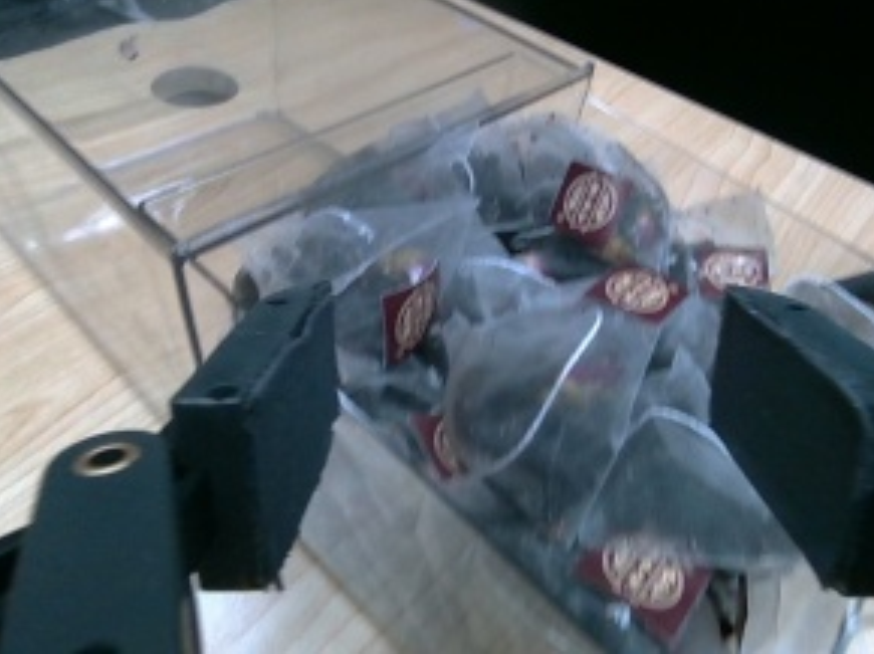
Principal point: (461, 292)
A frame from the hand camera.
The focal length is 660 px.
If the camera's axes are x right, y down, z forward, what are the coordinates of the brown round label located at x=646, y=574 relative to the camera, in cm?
(3.4, 5.2, 12.0)
